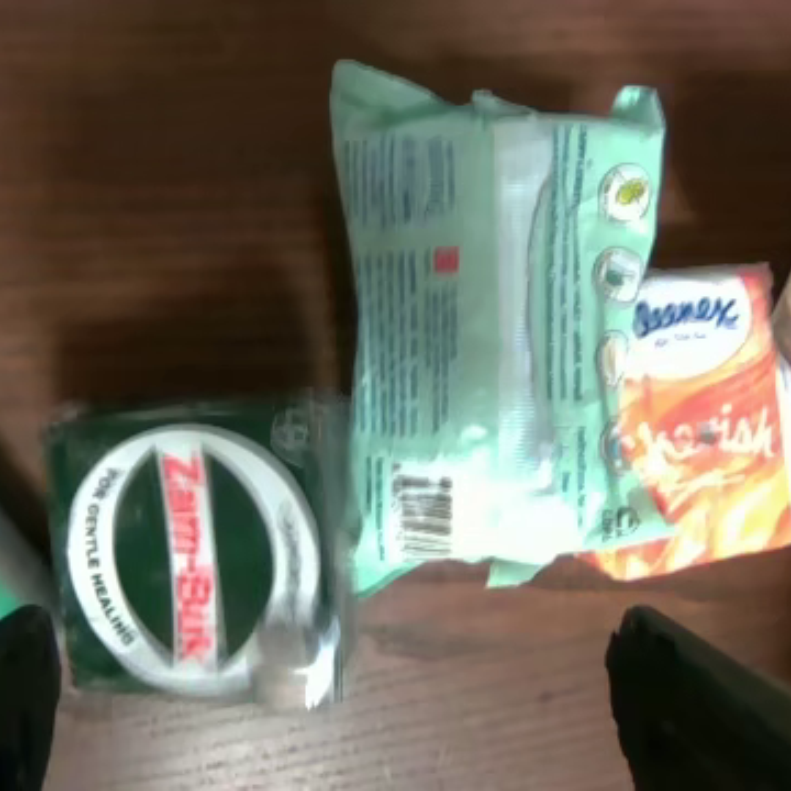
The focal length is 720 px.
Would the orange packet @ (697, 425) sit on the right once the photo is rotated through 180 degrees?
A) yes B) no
B) no

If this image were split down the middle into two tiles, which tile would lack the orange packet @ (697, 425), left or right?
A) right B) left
B) left

